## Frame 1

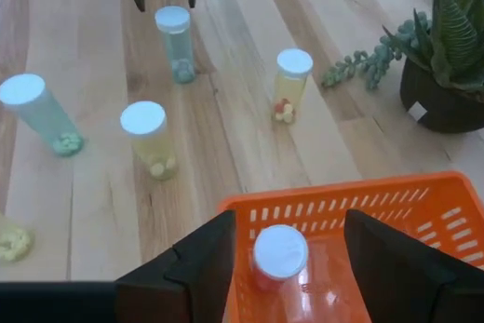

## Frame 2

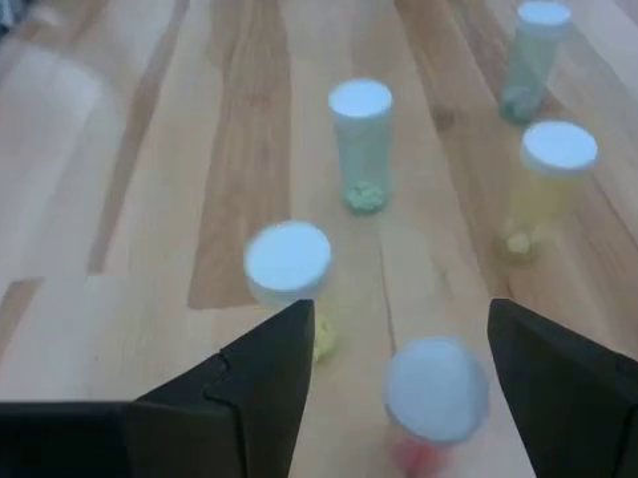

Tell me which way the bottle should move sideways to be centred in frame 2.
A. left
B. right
A
